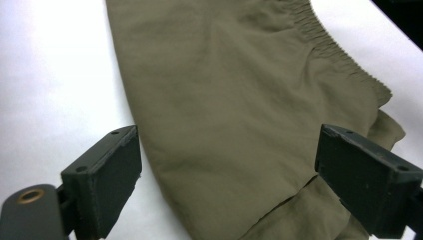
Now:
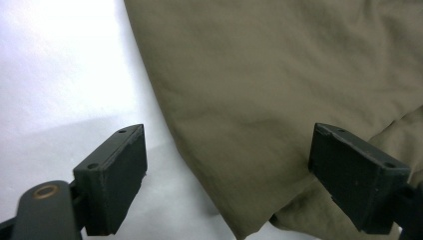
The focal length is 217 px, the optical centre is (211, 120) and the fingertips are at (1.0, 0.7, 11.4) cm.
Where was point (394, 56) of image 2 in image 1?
[331, 112]
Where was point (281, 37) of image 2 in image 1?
[242, 102]
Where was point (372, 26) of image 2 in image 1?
[311, 90]
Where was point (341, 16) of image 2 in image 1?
[286, 85]
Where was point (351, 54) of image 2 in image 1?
[298, 112]
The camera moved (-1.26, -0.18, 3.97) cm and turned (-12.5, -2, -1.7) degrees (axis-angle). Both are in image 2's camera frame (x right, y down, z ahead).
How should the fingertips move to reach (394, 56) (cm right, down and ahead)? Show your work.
In image 1: (331, 112)
Lens distortion: small
With the camera's turn undone = (331, 112) rotated by (12.5, 2, 1.7) degrees = (346, 67)
Disparity in x = 346 − 394 = -48 px
Pixels from centre = 346 − 211 = 135 px
Depth = (focal length × move right − pixels from centre × move ahead) ÷ disparity = (217 × (-1.26) − 135 × 3.97) ÷ (-48) = (-273.42 − 535.95) ÷ (-48) = -809.37 ÷ (-48) = 16.9 cm
Right of the camera = (x − centre x) × depth ÷ focal length = (394 − 211) × 16.9 ÷ 217 = 14.3 cm
Down from the camera = (y − centre y) × depth ÷ focal length = (56 − 120) × 16.9 ÷ 217 = -5.0 cm
Offset = (right, down, depth) − fingertips = (14.3, -5.0, 16.9) − (1.0, 0.7, 11.4) = (13.3, -5.7, 5.5) cm
Between the fingers? no
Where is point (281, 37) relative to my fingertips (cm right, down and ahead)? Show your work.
In image 1: (242, 102)
Lens distortion: small
With the camera's turn undone = (242, 102) rotated by (12.5, 2, 1.7) degrees = (253, 54)
Disparity in x = 253 − 281 = -28 px
Pixels from centre = 253 − 211 = 42 px
Depth = (focal length × move right − pixels from centre × move ahead) ÷ disparity = (217 × (-1.26) − 42 × 3.97) ÷ (-28) = (-273.42 − 166.74) ÷ (-28) = -440.16 ÷ (-28) = 15.7 cm
Right of the camera = (x − centre x) × depth ÷ focal length = (281 − 211) × 15.7 ÷ 217 = 5.1 cm
Down from the camera = (y − centre y) × depth ÷ focal length = (37 − 120) × 15.7 ÷ 217 = -6.0 cm
Offset = (right, down, depth) − fingertips = (5.1, -6.0, 15.7) − (1.0, 0.7, 11.4) = (4.1, -6.7, 4.3) cm
Between the fingers? no
